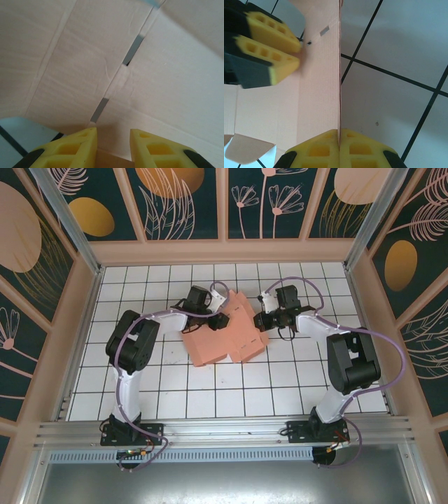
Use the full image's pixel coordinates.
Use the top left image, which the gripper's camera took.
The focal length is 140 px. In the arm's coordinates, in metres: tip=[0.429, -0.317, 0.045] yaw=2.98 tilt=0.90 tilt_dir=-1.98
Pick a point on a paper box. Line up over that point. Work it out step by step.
Paper box: at (87, 63)
Spot straight below the gripper: (110, 135)
Gap right in the image ≈ -0.022 m
Gap up in the image ≈ 0.041 m
Image right, in the arm's axes = (cos(yaw), sin(yaw)) = (cos(2.98), sin(2.98)) = (-0.987, 0.161)
Image up, in the arm's axes = (-sin(yaw), cos(yaw)) = (-0.161, -0.987)
Move = gap right · image right + gap up · image up = -0.022 · (-0.987, 0.161) + 0.041 · (-0.161, -0.987) = (0.015, -0.044) m
Goal = tip + move = (0.429, -0.317) + (0.015, -0.044) = (0.444, -0.361) m
Length of the move = √(0.015² + (-0.044)²) = 0.046 m
Lined up before moving (within 0.02 m)? 0.046 ≥ 0.02, so no
